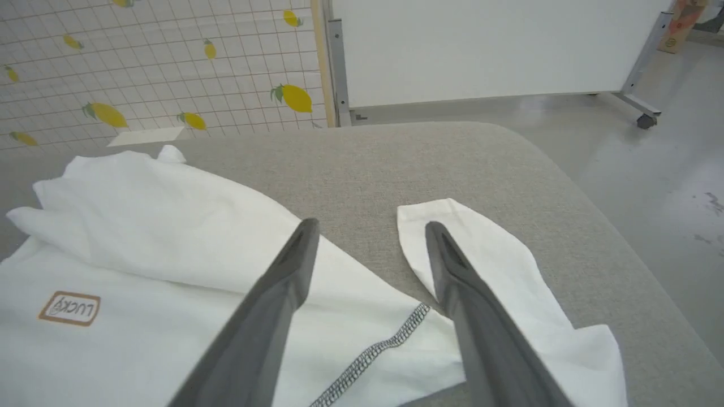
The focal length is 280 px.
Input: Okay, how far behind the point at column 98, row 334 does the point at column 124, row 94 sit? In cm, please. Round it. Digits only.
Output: 62
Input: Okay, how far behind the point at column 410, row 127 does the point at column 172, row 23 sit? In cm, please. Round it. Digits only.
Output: 30
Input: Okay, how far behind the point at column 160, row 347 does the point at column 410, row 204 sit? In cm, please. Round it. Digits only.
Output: 9
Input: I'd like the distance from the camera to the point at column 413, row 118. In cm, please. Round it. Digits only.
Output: 116
